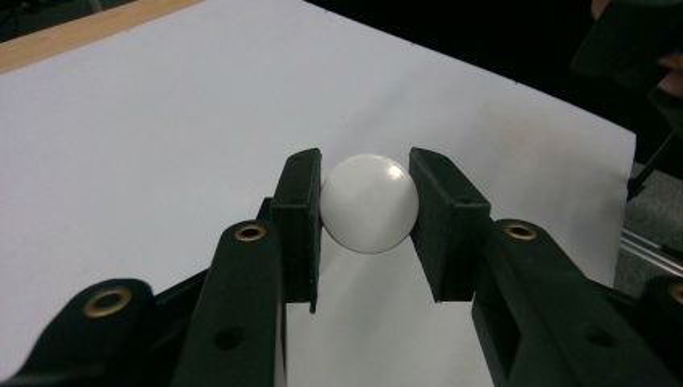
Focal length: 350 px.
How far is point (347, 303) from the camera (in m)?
0.20
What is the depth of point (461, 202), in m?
0.07
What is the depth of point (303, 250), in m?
0.07
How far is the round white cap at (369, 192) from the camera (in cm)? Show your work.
Actual size ≈ 2.4 cm
Opposite edges: (369, 153), (369, 253)
Size in the image = 253 - 153 = 100 px
Distance from the camera = focal length · actual size / size in the image = 350 · 2.4 / 100 = 8.4 cm
